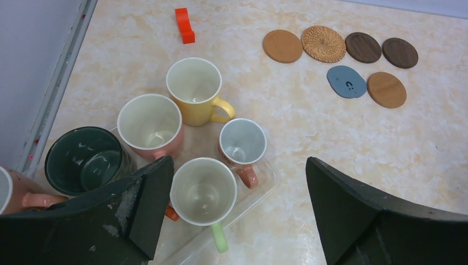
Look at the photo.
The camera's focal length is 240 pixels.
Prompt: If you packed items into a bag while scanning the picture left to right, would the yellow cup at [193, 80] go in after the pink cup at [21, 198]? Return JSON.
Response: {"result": "yes"}

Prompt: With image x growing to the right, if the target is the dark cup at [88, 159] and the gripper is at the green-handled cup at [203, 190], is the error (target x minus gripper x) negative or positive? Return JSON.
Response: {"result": "negative"}

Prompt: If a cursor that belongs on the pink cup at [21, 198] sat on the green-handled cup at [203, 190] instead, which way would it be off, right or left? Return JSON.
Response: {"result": "right"}

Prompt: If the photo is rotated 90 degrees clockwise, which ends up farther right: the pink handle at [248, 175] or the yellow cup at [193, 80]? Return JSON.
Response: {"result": "the yellow cup"}

